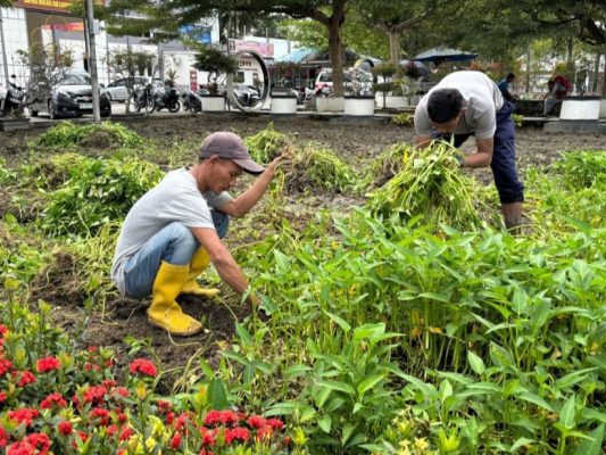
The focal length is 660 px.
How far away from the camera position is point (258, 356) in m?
2.11

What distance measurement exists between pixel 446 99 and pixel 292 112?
45.6 feet

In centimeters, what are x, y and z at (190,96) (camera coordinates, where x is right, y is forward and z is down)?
(-351, 2048, -410)

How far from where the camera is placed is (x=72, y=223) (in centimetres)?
448

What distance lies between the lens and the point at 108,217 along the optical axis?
14.6ft

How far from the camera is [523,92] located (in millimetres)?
28747

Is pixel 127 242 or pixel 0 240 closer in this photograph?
pixel 127 242

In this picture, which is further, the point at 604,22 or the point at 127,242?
the point at 604,22

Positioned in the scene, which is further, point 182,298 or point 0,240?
point 0,240

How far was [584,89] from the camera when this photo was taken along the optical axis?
31693 mm

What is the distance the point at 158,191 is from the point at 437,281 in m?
1.28

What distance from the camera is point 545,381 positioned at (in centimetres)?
179

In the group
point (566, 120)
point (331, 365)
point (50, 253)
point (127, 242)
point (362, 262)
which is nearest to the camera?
point (331, 365)

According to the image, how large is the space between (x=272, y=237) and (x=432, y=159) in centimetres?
85

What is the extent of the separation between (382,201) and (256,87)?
26769 mm

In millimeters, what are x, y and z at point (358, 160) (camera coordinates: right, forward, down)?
(707, 8340, -844)

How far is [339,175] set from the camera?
255 inches

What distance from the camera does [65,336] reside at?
214cm

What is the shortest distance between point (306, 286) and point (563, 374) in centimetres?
86

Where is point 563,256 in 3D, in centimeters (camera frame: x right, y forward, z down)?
(97, 246, 11)

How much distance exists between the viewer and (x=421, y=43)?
32693 millimetres

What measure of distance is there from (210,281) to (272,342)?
1.13 m

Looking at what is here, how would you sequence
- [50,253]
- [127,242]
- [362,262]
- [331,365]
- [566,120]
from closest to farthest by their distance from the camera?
[331,365], [362,262], [127,242], [50,253], [566,120]
